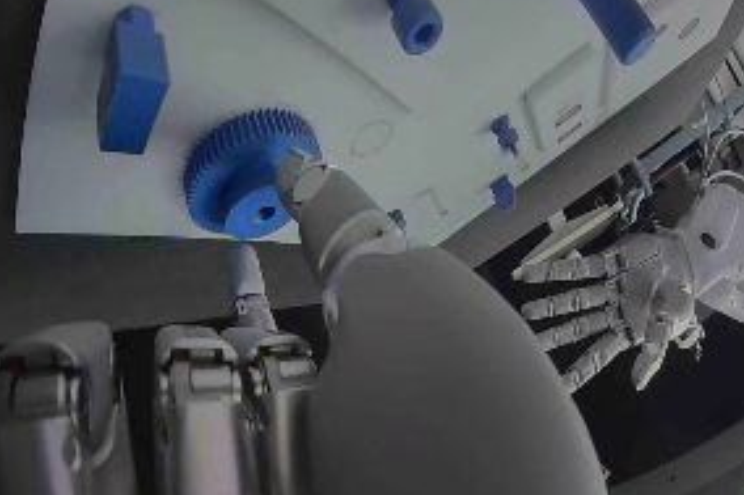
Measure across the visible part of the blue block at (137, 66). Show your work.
Real span ≈ 3.0 cm
Endpoints: (122, 154), (147, 9)
Span in pixels = √((147 − 122)² + (154 − 9)²) = 147 px
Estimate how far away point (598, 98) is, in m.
0.222
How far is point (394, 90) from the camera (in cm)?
12.3
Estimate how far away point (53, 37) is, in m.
0.063
